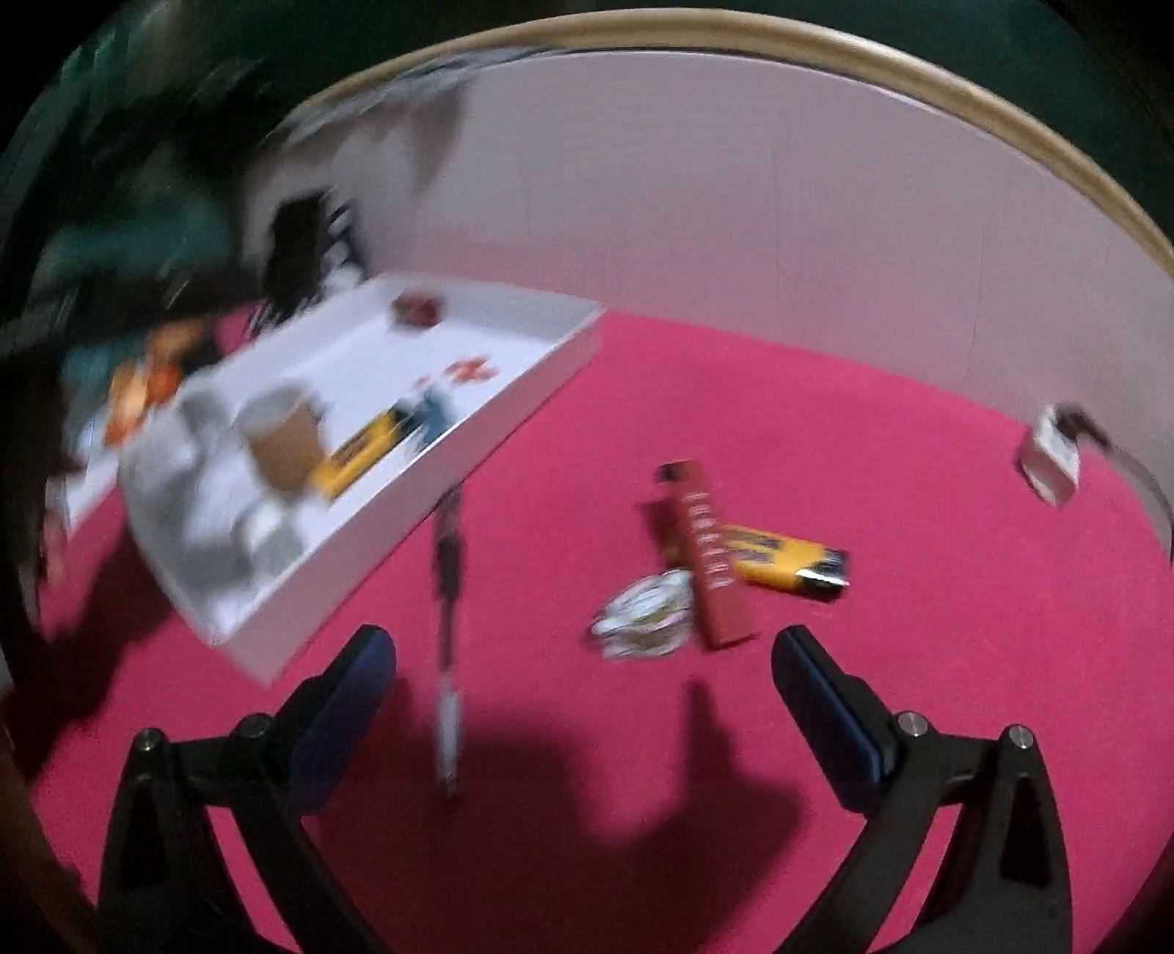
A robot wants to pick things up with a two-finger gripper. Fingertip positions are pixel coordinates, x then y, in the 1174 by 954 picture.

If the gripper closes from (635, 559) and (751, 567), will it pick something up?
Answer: Yes

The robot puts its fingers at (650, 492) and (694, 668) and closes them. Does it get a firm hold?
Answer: Yes

